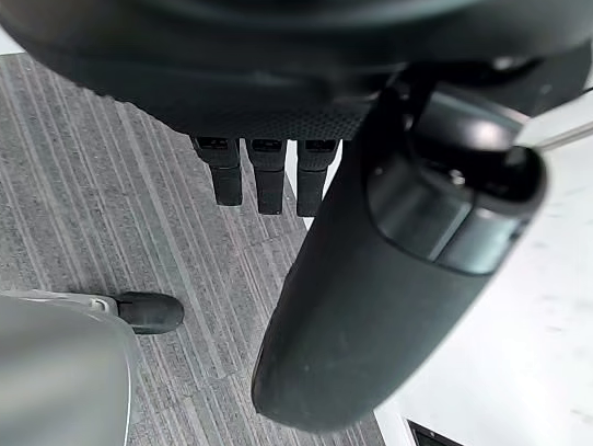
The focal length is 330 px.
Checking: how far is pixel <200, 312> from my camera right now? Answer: 626 millimeters
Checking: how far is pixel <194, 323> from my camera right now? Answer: 617 millimeters
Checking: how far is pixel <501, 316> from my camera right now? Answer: 390 millimeters
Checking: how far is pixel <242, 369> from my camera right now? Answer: 634 millimeters
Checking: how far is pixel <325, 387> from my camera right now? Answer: 70 millimeters
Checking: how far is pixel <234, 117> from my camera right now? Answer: 74 millimeters
